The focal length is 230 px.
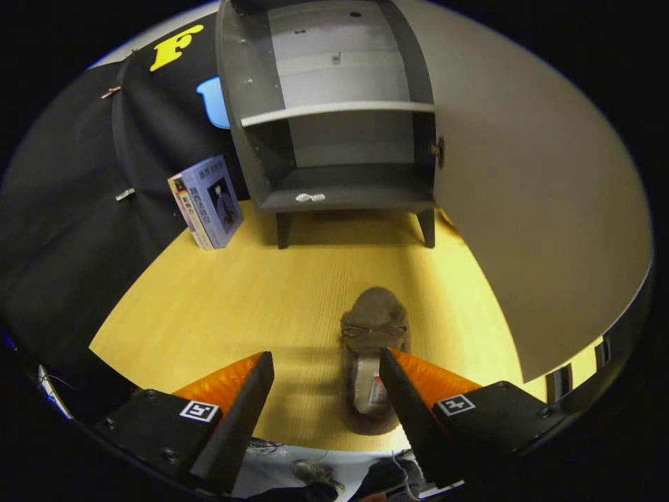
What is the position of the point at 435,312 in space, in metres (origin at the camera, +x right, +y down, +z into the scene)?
(0.159, 0.109, 0.323)

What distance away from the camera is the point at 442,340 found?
0.916 ft

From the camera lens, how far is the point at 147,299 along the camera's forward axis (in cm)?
40.8

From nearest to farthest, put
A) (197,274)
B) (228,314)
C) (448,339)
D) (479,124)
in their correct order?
(479,124)
(448,339)
(228,314)
(197,274)

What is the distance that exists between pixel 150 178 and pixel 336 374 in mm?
1013

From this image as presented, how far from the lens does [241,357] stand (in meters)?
0.29

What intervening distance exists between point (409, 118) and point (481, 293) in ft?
1.76

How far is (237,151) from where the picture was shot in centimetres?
32.9

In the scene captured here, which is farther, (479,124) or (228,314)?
(228,314)

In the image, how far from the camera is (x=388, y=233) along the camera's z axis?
51.7cm

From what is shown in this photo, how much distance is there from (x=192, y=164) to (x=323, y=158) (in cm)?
49.5

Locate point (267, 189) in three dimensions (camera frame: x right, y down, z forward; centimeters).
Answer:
(-13.7, -14.7, 44.8)

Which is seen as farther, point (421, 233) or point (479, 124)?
point (421, 233)

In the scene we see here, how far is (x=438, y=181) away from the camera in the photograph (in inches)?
13.30

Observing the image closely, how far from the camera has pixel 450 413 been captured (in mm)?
53

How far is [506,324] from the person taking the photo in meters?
0.27

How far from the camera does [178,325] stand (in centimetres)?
34.1

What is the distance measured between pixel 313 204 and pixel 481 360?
408 mm

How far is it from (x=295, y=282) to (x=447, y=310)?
0.894 feet

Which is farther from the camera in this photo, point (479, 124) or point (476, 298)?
point (476, 298)

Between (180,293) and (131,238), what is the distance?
2.061 feet

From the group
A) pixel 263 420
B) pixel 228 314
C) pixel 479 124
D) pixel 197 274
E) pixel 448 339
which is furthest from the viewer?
pixel 197 274

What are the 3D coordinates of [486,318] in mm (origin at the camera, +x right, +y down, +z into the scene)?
(246, 120, 294)
